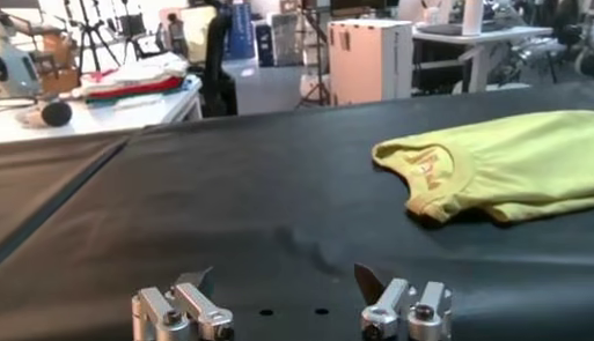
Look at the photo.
please estimate depth for pixel (471, 230)
(Unit: centimeters) A rough figure will do. -> 35
What depth would a depth sensor at the camera report for pixel (195, 112) (centimeters)? A rough figure will do. -> 130
camera-to-pixel (27, 39) minus camera-to-pixel (229, 184) (centimeters)? A rough figure will do. -> 350
Checking: how far is pixel (148, 141) from pixel (27, 39) (centimeters)? A rough figure will do. -> 449
